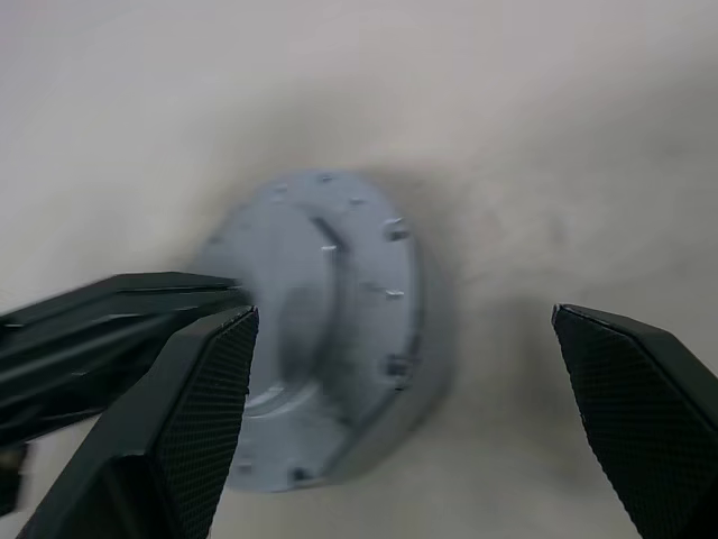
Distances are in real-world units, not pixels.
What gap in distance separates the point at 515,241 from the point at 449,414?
0.054 m

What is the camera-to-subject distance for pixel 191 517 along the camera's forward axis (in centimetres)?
6.4

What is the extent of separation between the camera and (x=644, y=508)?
0.069 meters

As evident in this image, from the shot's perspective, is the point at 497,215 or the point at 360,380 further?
the point at 497,215

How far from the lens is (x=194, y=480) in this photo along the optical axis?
0.214ft

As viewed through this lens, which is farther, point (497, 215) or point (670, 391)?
point (497, 215)

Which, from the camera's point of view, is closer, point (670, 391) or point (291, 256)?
point (670, 391)

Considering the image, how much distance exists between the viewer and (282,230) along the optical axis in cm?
13.5

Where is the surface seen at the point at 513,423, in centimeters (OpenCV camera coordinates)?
(4.1, 3.9, 11.2)

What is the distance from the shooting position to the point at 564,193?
129 mm

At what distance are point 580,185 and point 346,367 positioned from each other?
8.5 cm

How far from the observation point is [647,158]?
0.121 m

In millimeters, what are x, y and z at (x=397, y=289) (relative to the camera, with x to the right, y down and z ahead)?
(11, 5, 112)

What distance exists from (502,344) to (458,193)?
0.172ft

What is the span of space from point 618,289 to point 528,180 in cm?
4.2

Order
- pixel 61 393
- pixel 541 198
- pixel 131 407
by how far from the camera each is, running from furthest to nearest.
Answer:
pixel 541 198 > pixel 61 393 > pixel 131 407

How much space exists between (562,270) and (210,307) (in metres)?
0.096

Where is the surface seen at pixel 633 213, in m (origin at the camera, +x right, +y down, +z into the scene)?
(0.075, -0.015, 0.118)

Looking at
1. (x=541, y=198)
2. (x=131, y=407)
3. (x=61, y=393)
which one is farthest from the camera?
(x=541, y=198)

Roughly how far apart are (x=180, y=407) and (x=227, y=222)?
0.101 m

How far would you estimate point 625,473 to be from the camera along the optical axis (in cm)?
7.4

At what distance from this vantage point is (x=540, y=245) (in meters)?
0.128

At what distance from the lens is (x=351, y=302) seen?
0.117 meters
